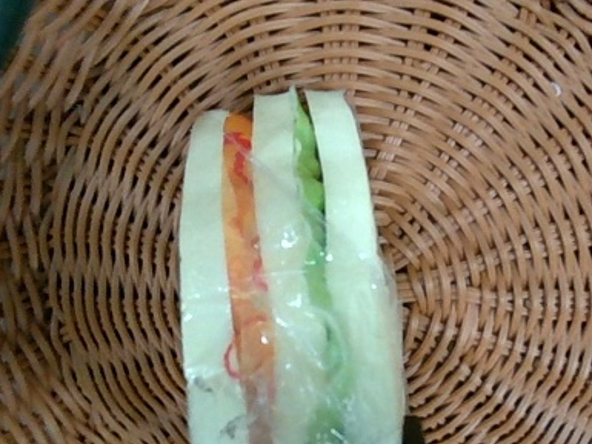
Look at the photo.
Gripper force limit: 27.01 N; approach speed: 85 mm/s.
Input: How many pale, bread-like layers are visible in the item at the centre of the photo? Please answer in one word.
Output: Three
Input: Which has the larger depth value, the point at (379, 91) or the sandwich at (285, 369)?
Output: point at (379, 91)
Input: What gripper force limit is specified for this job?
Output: 27.01 N
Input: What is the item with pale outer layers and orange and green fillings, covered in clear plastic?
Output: A wrapped sandwich
Input: The basket at (589, 185) or the point at (225, 292): which one is nearer the camera?
Output: point at (225, 292)
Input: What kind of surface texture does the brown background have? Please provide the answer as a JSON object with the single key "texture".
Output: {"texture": "woven wicker"}
